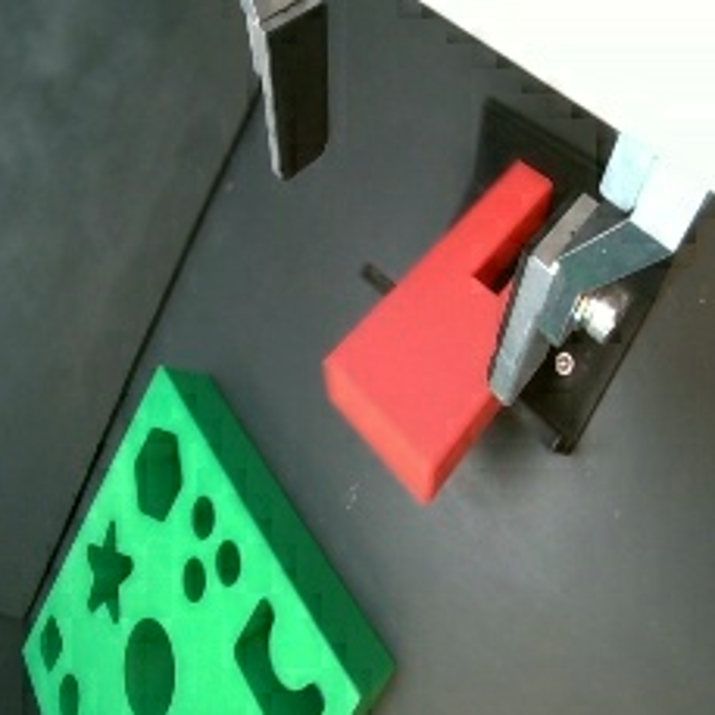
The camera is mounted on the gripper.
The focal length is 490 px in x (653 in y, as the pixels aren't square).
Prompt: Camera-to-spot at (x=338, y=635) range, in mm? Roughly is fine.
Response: 292 mm.

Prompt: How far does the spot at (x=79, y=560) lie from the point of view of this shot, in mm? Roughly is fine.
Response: 391 mm.

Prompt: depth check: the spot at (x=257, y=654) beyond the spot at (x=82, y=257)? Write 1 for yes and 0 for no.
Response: 0

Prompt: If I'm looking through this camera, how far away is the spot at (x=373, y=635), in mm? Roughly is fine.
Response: 314 mm.

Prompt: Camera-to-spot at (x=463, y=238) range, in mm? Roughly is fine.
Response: 254 mm.

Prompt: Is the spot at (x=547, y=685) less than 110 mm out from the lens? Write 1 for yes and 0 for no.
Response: 0

